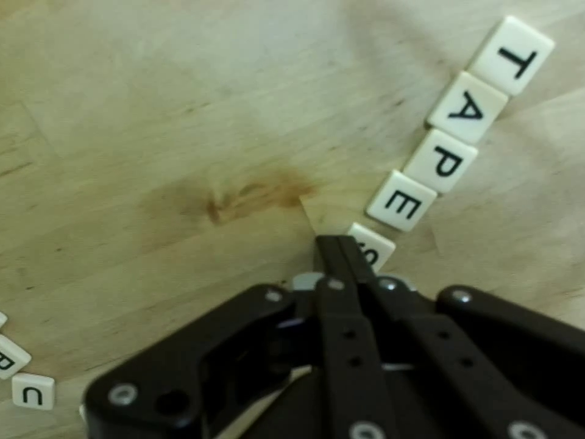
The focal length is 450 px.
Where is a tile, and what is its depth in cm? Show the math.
Position in the image: (470, 105)
Endpoints: (443, 94), (491, 124)
Apparent span = sqrt((491 - 443)^2 + (124 - 94)^2) = 57 px
Real span: about 2.0 cm
Depth = focal length * real span / apparent span = 450 * 2.0 / 57 = 15.8 cm
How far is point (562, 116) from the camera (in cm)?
14.9
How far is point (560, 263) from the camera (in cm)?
17.6
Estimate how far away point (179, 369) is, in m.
0.092
